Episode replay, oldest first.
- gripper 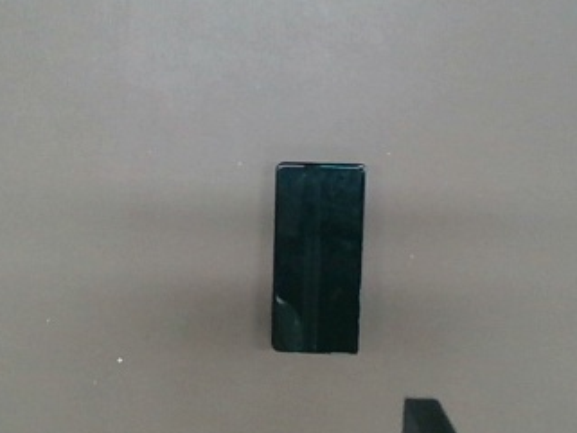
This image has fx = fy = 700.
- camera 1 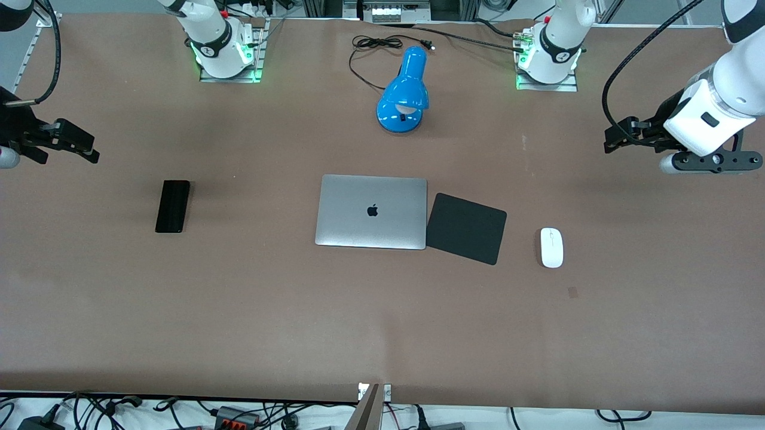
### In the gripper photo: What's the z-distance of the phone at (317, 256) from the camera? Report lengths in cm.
56.5

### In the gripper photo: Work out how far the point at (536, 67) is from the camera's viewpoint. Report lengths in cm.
55.4

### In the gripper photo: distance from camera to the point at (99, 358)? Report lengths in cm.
59.0

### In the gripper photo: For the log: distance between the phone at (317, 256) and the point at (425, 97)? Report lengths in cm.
15.3

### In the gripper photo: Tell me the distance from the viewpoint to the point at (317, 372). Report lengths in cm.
59.7

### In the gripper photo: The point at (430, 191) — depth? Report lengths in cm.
57.1

